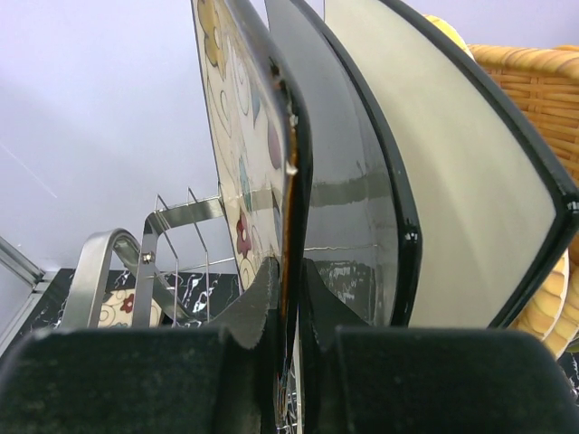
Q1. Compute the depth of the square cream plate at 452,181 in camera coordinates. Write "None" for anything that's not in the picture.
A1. ~4.5 inches.

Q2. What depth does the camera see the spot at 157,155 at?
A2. ~20.5 inches.

